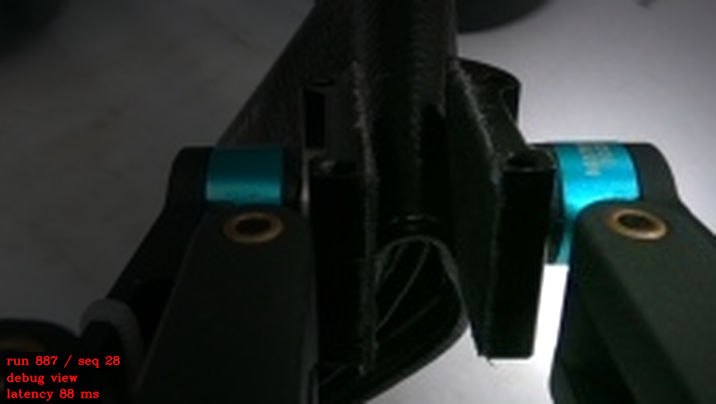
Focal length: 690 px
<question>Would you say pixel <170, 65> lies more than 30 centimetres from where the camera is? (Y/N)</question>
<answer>N.</answer>
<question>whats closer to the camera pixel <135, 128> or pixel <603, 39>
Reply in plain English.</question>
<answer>Pixel <135, 128>, it seems.</answer>
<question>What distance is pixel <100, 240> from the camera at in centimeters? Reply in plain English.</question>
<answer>Around 20.5 centimetres.</answer>
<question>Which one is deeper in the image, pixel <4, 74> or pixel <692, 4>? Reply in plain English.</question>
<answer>Pixel <692, 4> lies farther out.</answer>
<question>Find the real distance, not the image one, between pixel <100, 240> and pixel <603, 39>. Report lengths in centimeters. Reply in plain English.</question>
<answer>roughly 21.3 centimetres</answer>
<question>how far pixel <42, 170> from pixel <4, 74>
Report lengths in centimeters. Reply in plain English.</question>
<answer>They're about 4.5 centimetres apart.</answer>
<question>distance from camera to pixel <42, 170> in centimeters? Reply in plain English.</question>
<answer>Around 21.5 centimetres.</answer>
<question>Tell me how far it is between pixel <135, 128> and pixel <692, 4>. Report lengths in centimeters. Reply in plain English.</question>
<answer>Best guess: 24.9 centimetres.</answer>
